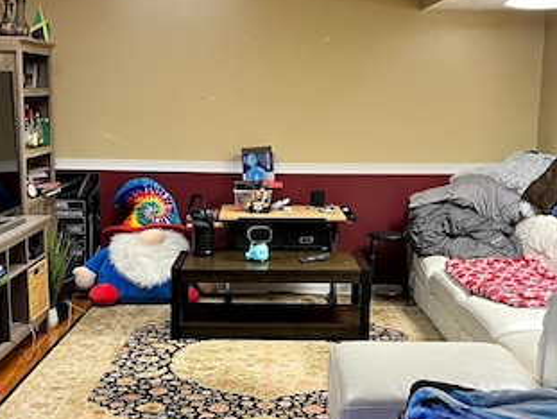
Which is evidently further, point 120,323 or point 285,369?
point 120,323

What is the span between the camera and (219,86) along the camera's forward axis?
6.24 m

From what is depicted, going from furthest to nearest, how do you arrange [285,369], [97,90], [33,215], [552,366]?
1. [97,90]
2. [33,215]
3. [285,369]
4. [552,366]

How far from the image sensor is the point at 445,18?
6235 mm

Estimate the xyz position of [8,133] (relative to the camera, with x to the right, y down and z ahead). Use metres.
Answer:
(-1.54, -0.43, 4.79)

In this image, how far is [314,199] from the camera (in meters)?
6.01

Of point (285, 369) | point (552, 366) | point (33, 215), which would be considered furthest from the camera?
point (33, 215)

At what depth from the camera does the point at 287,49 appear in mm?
6224

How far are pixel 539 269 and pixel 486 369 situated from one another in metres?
2.06

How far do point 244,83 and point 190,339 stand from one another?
215 cm

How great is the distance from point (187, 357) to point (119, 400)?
72 cm

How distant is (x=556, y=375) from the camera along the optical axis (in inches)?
121

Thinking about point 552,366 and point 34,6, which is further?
point 34,6

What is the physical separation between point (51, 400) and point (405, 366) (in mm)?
1786

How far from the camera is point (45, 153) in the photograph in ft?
19.2

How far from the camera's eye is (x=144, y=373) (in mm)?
4349

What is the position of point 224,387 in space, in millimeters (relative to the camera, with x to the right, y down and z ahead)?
(-265, 879, 4137)

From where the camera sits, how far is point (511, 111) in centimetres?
637

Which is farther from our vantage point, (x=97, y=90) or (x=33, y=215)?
(x=97, y=90)

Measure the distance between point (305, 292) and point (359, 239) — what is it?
710 mm

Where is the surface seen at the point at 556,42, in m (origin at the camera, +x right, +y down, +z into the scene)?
(1.98, -1.19, 6.07)

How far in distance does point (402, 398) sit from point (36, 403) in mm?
1873

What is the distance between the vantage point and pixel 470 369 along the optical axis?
3.13 metres
